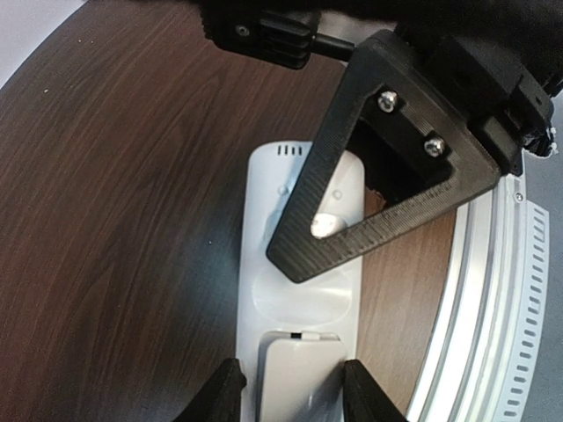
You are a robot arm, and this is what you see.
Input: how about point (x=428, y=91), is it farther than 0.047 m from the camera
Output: Yep.
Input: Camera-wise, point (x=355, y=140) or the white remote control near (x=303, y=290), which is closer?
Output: The white remote control near (x=303, y=290), I think.
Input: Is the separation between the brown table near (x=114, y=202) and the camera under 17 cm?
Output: Nope.
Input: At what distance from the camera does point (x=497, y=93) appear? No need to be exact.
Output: Point (x=497, y=93) sits about 7 cm away.
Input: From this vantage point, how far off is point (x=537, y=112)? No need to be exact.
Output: It's 7 cm away.
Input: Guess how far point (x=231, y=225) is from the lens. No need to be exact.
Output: It's about 24 cm away.
